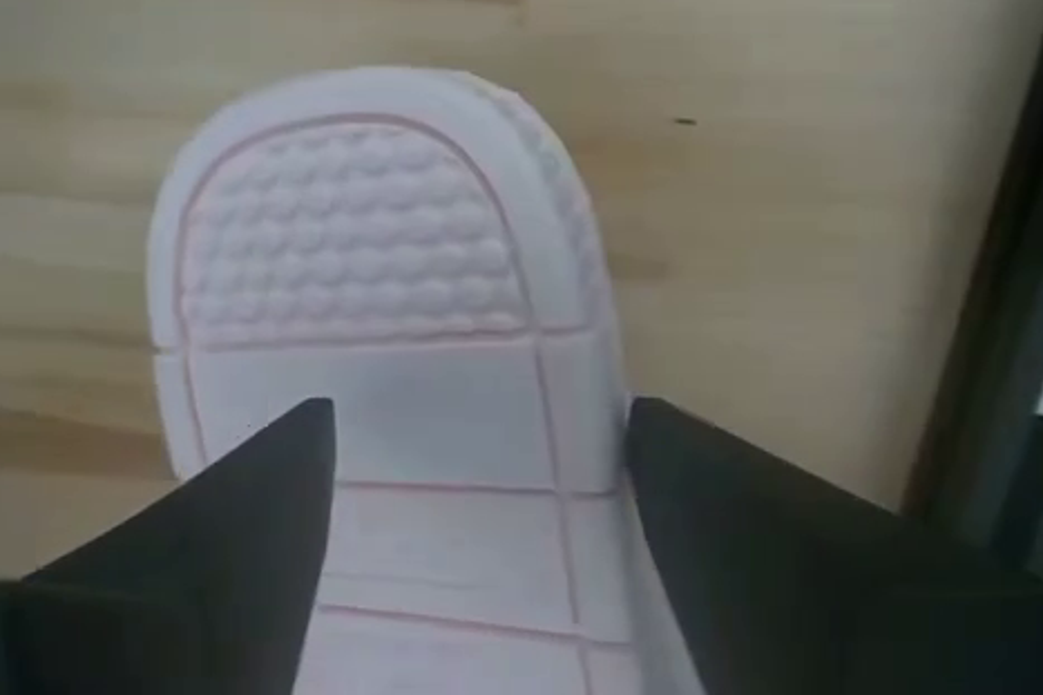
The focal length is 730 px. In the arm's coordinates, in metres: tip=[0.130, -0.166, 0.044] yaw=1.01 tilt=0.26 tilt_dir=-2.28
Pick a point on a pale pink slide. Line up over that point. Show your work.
Pale pink slide: pixel (376, 271)
Where the gripper would land: (508, 381)
Error right in the picture: about -0.023 m
Error up in the picture: about 0.018 m
Picture right, in the arm's axes = (cos(yaw), sin(yaw)) = (cos(1.01), sin(1.01)) = (0.532, 0.847)
Picture up, in the arm's axes = (-sin(yaw), cos(yaw)) = (-0.847, 0.532)
Move = error right * picture right + error up * picture up = -0.023 * (0.532, 0.847) + 0.018 * (-0.847, 0.532) = (-0.027, -0.010) m
New position = tip + move = (0.130, -0.166) + (-0.027, -0.010) = (0.103, -0.176) m
Length of the move = sqrt((-0.027)^2 + (-0.010)^2) = 0.029 m
Lined up already (within 0.02 m)? 0.029 >= 0.02, so no
